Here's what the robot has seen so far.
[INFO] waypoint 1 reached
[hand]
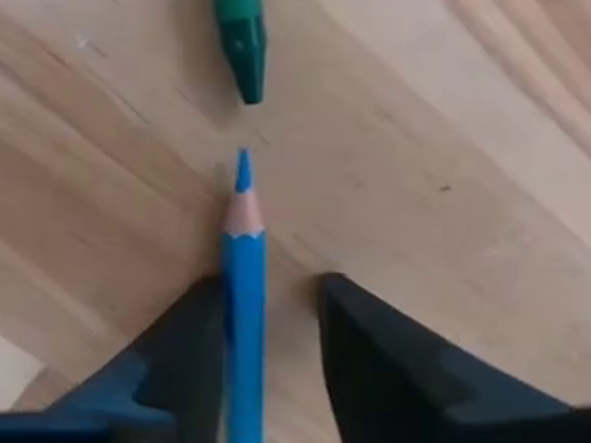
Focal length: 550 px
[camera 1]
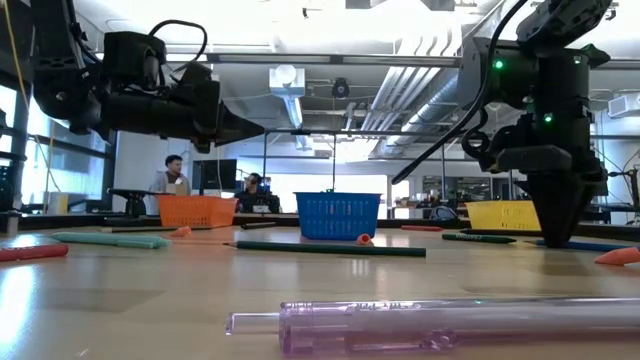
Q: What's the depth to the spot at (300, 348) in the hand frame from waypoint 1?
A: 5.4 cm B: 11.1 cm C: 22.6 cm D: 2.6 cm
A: B: 11.1 cm
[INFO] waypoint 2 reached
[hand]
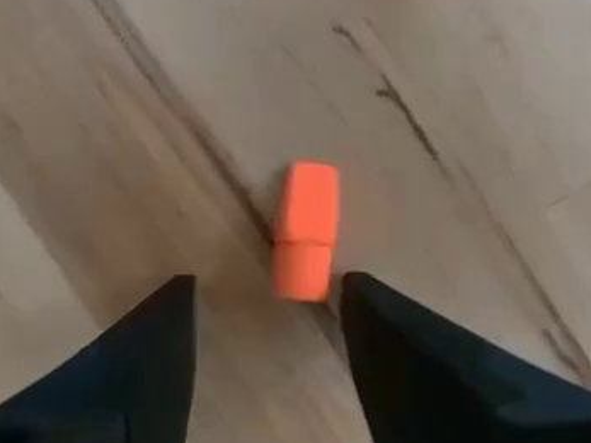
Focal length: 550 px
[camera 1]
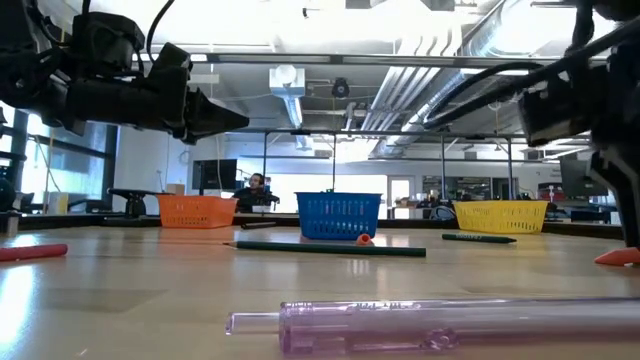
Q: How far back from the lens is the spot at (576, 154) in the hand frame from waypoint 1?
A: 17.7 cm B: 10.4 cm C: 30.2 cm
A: B: 10.4 cm
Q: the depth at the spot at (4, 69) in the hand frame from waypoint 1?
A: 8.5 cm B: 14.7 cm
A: A: 8.5 cm
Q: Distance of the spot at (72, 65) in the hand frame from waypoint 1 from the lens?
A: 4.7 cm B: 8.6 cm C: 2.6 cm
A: B: 8.6 cm
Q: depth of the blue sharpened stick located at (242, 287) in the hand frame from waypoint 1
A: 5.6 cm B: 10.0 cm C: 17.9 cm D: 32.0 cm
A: B: 10.0 cm
